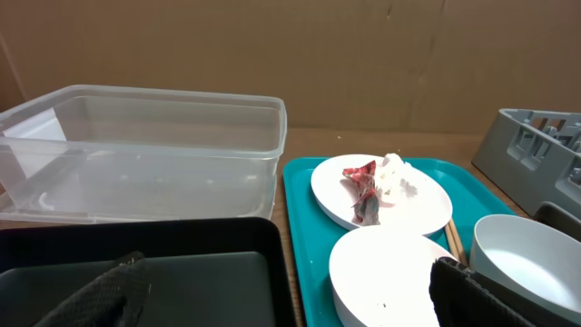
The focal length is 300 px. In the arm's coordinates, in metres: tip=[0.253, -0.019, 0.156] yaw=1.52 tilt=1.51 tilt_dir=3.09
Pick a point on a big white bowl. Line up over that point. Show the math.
Big white bowl: at (525, 254)
Going straight down, the gripper lands: below the picture
Gap right in the picture ≈ 0.274 m
Gap up in the picture ≈ 0.169 m
Picture right, in the arm's axes = (cos(yaw), sin(yaw)) = (cos(1.52), sin(1.52)) = (0.051, 0.999)
Picture up, in the arm's axes = (-sin(yaw), cos(yaw)) = (-0.999, 0.051)
Move = gap right × picture right + gap up × picture up = 0.274 × (0.051, 0.999) + 0.169 × (-0.999, 0.051) = (-0.155, 0.282) m
New position = tip + move = (0.253, -0.019) + (-0.155, 0.282) = (0.098, 0.263) m
Length of the move = √((-0.155)² + 0.282²) = 0.322 m
Lined up before moving (within 0.02 m)? 0.322 ≥ 0.02, so no
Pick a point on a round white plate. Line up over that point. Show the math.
Round white plate: at (418, 216)
Going straight down, the gripper lands: below the picture
Gap right in the picture ≈ 0.181 m
Gap up in the picture ≈ 0.237 m
Picture right, in the arm's axes = (cos(yaw), sin(yaw)) = (cos(1.52), sin(1.52)) = (0.051, 0.999)
Picture up, in the arm's axes = (-sin(yaw), cos(yaw)) = (-0.999, 0.051)
Move = gap right × picture right + gap up × picture up = 0.181 × (0.051, 0.999) + 0.237 × (-0.999, 0.051) = (-0.228, 0.193) m
New position = tip + move = (0.253, -0.019) + (-0.228, 0.193) = (0.025, 0.174) m
Length of the move = √((-0.228)² + 0.193²) = 0.299 m
Lined up before moving (within 0.02 m)? 0.299 ≥ 0.02, so no
